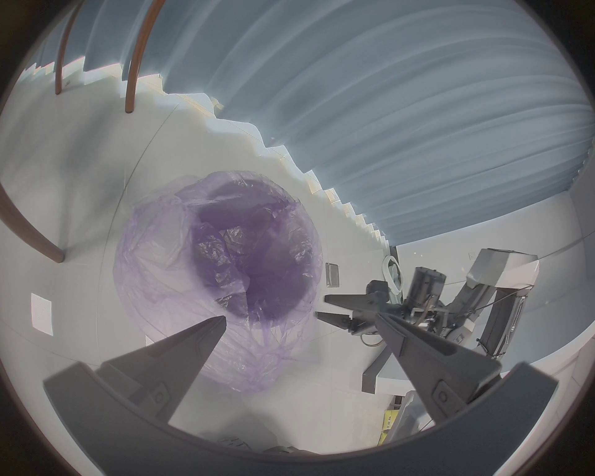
Farther one, pixel (392, 251) or pixel (391, 372)?
A) pixel (391, 372) B) pixel (392, 251)
Answer:
B) pixel (392, 251)
If you stretched a string from pixel (408, 116) straight to pixel (392, 251), how long would it be?
A) 1.038 m B) 0.641 m C) 0.396 m D) 1.681 m
Answer:
D) 1.681 m
How far does the camera sit from pixel (383, 161)?
A) 0.633 m B) 0.375 m
Answer:
A) 0.633 m
Which object has the greater depth, pixel (408, 116) or pixel (410, 214)?
A) pixel (408, 116) B) pixel (410, 214)
Answer:
B) pixel (410, 214)
How far is pixel (235, 145) from me, looking through this camera?
A) 0.252 m B) 0.123 m C) 0.060 m D) 0.514 m
Answer:
D) 0.514 m
